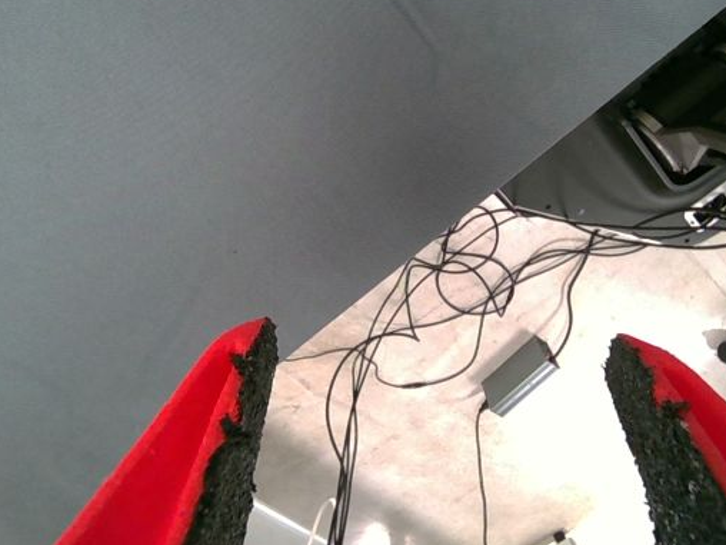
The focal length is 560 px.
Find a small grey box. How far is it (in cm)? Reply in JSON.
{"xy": [522, 372], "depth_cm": 143.8}
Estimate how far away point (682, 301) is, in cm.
146.0
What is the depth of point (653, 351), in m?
0.084
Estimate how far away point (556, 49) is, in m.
0.226
